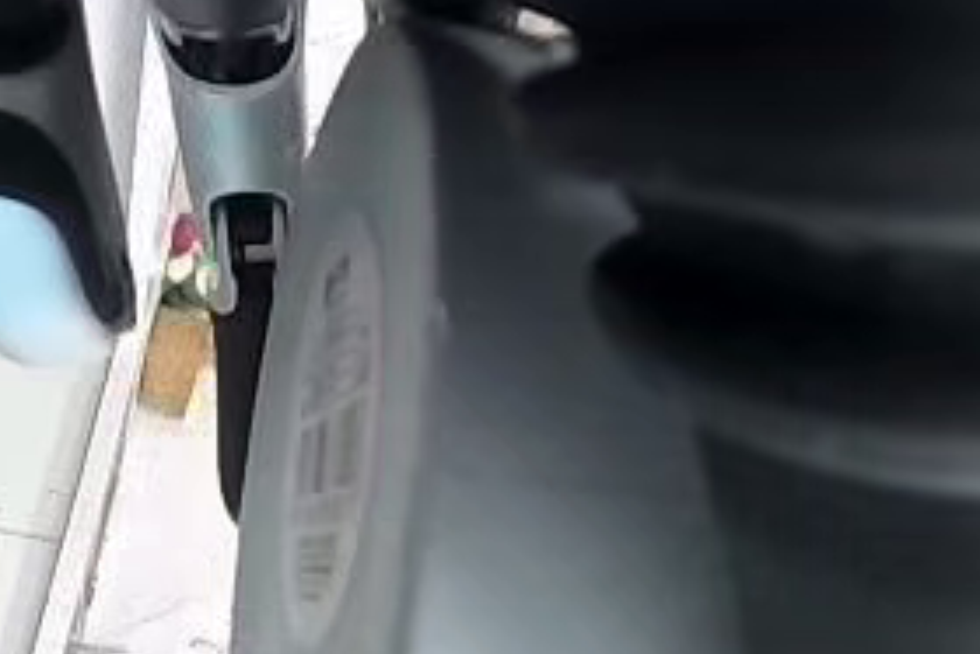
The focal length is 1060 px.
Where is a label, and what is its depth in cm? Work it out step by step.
Pixel: (337, 368)
Endpoints: (321, 639), (346, 223)
Apparent size = sqrt((346 - 321)^2 + (639 - 223)^2) = 417 px
Actual size: about 3.7 cm
Distance = focal length * actual size / apparent size = 1060 * 3.7 / 417 = 9.4 cm
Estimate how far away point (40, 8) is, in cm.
10.3
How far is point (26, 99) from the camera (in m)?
0.113
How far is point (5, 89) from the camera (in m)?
0.111
